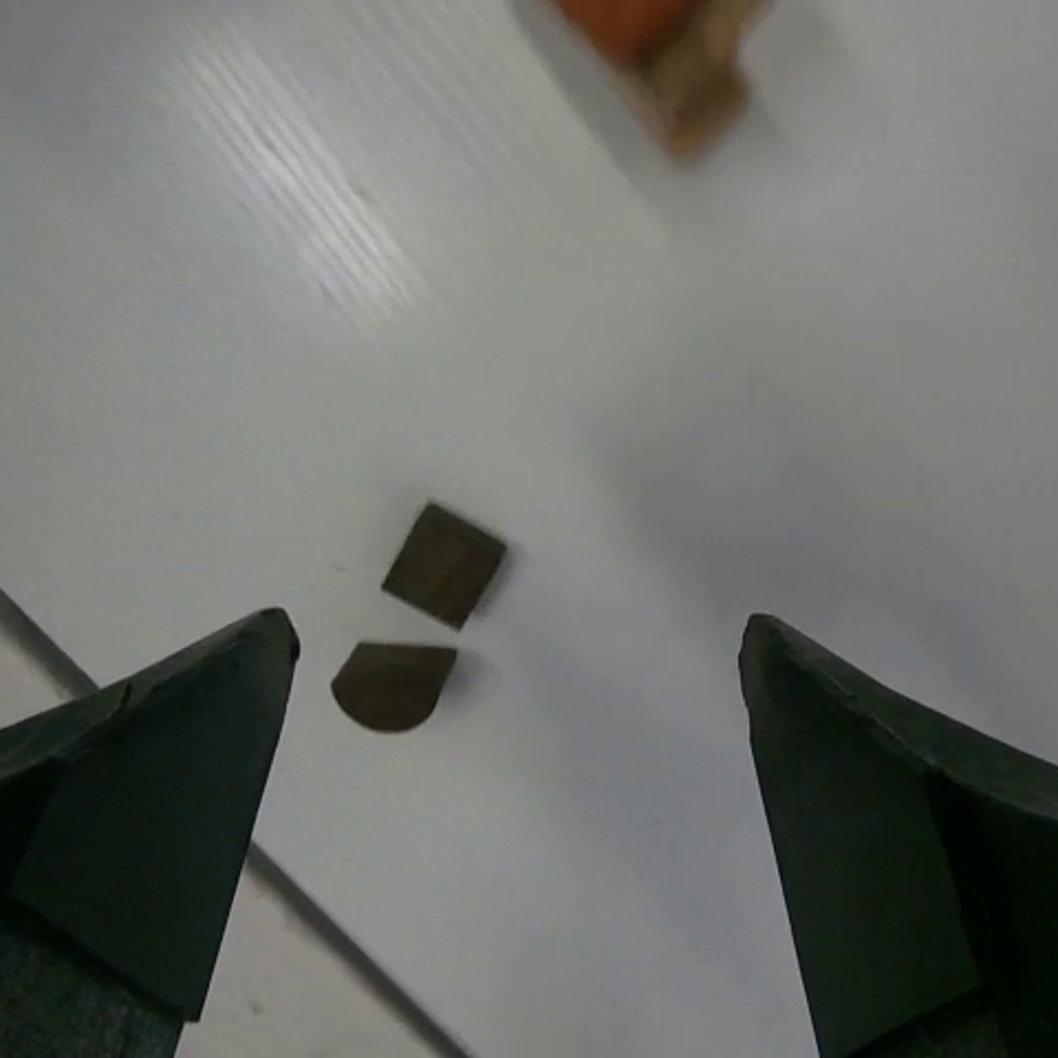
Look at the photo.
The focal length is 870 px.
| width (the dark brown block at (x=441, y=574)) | 2.9 cm |
